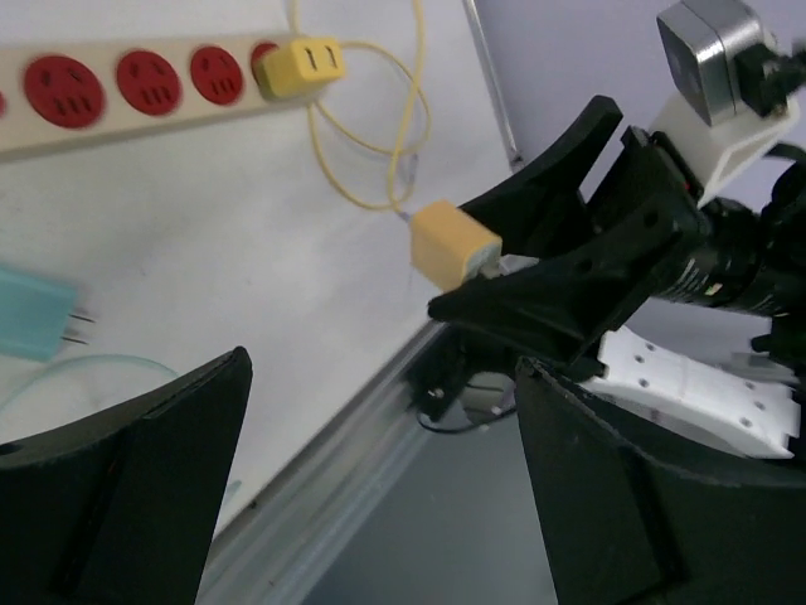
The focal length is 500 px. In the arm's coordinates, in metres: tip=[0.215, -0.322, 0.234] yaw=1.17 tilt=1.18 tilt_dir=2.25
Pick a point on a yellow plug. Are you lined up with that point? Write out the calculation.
Yellow plug: at (304, 66)
Where the gripper would land, going straight down: (116, 347)
Gap right in the picture ≈ 0.069 m
Gap up in the picture ≈ 0.175 m
Picture right, in the arm's axes = (cos(yaw), sin(yaw)) = (cos(1.17), sin(1.17)) = (0.390, 0.921)
Picture up, in the arm's axes = (-sin(yaw), cos(yaw)) = (-0.921, 0.390)
Move = gap right * picture right + gap up * picture up = 0.069 * (0.390, 0.921) + 0.175 * (-0.921, 0.390) = (-0.134, 0.132) m
New position = tip + move = (0.215, -0.322) + (-0.134, 0.132) = (0.081, -0.190) m
Length of the move = sqrt((-0.134)^2 + 0.132^2) = 0.188 m
Lined up (within 0.02 m)? 0.188 >= 0.02, so no
